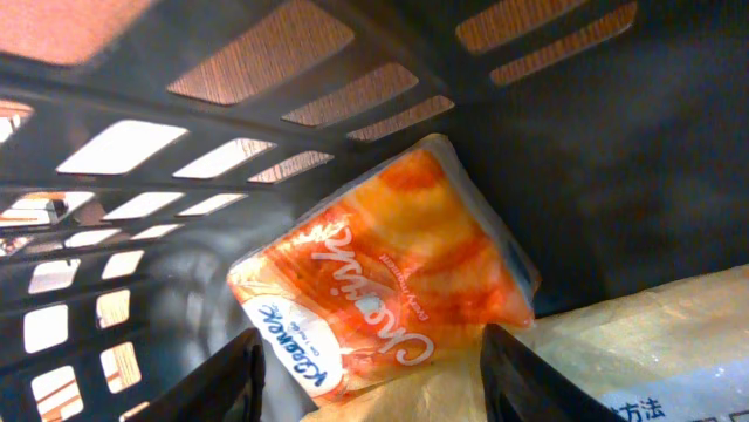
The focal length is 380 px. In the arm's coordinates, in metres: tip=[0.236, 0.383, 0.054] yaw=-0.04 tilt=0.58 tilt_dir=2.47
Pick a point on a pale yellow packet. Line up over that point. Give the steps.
Pale yellow packet: at (655, 340)
Going straight down, the gripper lands at: (376, 342)
Error right in the picture ≈ 0.059 m
Error up in the picture ≈ 0.012 m
Picture right, in the arm's axes = (cos(yaw), sin(yaw)) = (cos(-0.04), sin(-0.04)) = (0.999, -0.040)
Picture up, in the arm's axes = (-sin(yaw), cos(yaw)) = (0.040, 0.999)
Move = error right * picture right + error up * picture up = 0.059 * (0.999, -0.040) + 0.012 * (0.040, 0.999) = (0.059, 0.010) m
Target = tip + move = (0.236, 0.383) + (0.059, 0.010) = (0.295, 0.393) m
Distance to move = sqrt(0.059^2 + 0.010^2) = 0.060 m
Lined up before the move (within 0.02 m)? 0.060 >= 0.02, so no
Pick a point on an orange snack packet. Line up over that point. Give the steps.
Orange snack packet: at (398, 281)
Going straight down, the gripper lands at: (376, 342)
Error right in the picture ≈ 0.006 m
Error up in the picture ≈ 0.017 m
Picture right, in the arm's axes = (cos(yaw), sin(yaw)) = (cos(-0.04), sin(-0.04)) = (0.999, -0.040)
Picture up, in the arm's axes = (-sin(yaw), cos(yaw)) = (0.040, 0.999)
Move = error right * picture right + error up * picture up = 0.006 * (0.999, -0.040) + 0.017 * (0.040, 0.999) = (0.007, 0.017) m
Target = tip + move = (0.236, 0.383) + (0.007, 0.017) = (0.243, 0.400) m
Distance to move = sqrt(0.007^2 + 0.017^2) = 0.018 m
Lined up before the move (within 0.02 m)? 0.018 < 0.02, so yes
